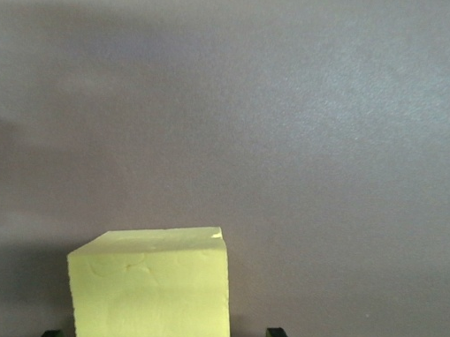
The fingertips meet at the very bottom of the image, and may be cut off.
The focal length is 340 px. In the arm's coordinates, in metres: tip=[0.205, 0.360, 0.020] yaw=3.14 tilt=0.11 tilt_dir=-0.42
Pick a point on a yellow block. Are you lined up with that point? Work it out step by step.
Yellow block: pixel (153, 309)
Going straight down, the gripper lands at: (166, 333)
Gap right in the picture ≈ 0.001 m
Gap up in the picture ≈ 0.026 m
Picture right, in the arm's axes = (cos(yaw), sin(yaw)) = (cos(3.14), sin(3.14)) = (-1.000, 0.002)
Picture up, in the arm's axes = (-sin(yaw), cos(yaw)) = (-0.002, -1.000)
Move = gap right × picture right + gap up × picture up = 0.001 × (-1.000, 0.002) + 0.026 × (-0.002, -1.000) = (-0.001, -0.026) m
New position = tip + move = (0.205, 0.360) + (-0.001, -0.026) = (0.204, 0.334) m
Length of the move = √((-0.001)² + (-0.026)²) = 0.026 m
Lined up (within 0.02 m)? 0.026 ≥ 0.02, so no
